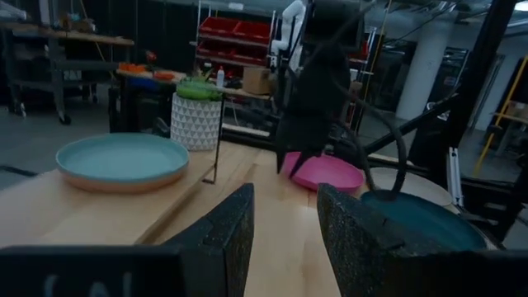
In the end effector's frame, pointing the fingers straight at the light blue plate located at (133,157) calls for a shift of 238 mm to the left and 111 mm down.
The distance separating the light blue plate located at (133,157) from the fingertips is 418 mm.
